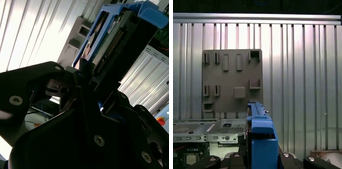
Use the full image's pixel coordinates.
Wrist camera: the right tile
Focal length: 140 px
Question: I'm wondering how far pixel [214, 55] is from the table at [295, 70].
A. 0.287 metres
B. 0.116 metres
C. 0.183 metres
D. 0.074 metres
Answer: A

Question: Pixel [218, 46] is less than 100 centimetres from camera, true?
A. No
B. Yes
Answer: B

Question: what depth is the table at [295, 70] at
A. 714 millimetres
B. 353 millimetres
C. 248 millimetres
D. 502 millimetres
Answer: D

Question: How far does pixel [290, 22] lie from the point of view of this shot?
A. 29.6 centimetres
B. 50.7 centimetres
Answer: B

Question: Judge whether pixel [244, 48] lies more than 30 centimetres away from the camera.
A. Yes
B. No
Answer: A

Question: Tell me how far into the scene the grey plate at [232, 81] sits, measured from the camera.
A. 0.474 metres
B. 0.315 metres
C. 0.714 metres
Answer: A

